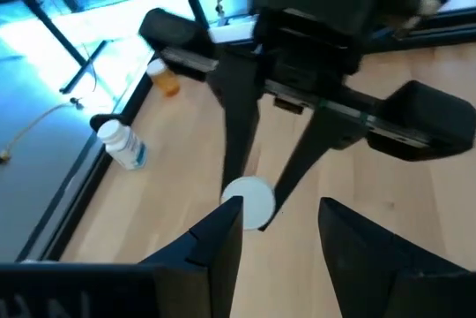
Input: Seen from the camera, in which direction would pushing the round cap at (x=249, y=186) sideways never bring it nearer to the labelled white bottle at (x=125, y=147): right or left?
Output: right
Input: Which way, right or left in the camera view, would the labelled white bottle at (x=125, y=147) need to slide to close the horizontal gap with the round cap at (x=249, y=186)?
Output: right
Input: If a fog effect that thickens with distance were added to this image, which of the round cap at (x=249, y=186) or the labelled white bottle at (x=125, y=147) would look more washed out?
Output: the labelled white bottle
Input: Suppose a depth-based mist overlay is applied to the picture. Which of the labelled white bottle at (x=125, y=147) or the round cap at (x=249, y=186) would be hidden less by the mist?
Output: the round cap
